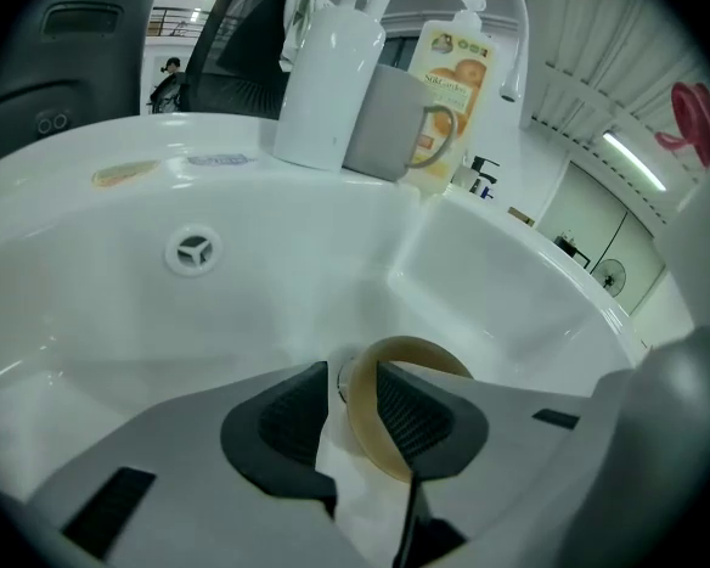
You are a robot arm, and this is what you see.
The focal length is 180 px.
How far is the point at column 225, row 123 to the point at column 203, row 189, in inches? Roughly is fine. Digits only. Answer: 4
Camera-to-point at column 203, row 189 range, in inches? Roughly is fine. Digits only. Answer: 2
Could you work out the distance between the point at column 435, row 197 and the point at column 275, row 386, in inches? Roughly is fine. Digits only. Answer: 10
